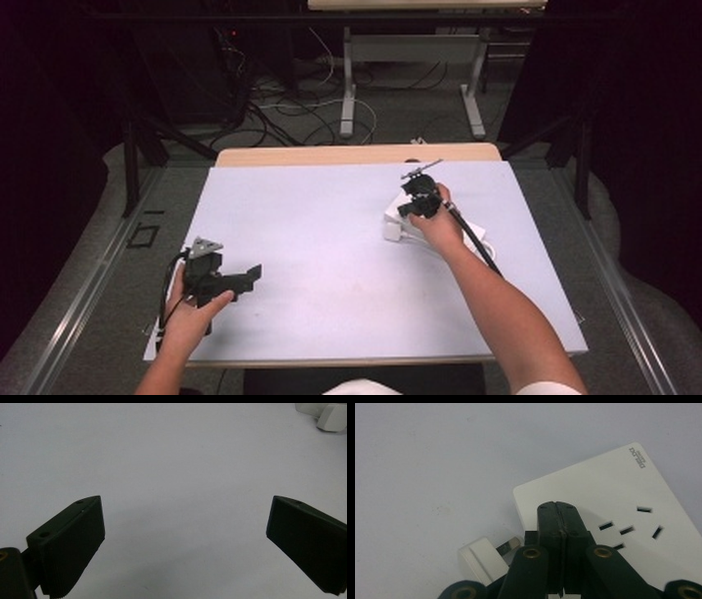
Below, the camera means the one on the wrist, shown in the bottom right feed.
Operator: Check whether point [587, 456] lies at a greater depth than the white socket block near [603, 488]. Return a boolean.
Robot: True
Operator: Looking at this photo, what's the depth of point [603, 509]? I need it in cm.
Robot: 11.6
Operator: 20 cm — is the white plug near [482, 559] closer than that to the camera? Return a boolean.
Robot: True
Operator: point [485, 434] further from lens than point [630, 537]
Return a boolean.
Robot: True
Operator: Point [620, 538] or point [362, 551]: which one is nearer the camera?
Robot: point [620, 538]
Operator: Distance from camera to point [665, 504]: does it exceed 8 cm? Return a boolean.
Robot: True
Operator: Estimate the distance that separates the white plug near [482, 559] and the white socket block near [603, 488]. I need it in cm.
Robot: 7.7
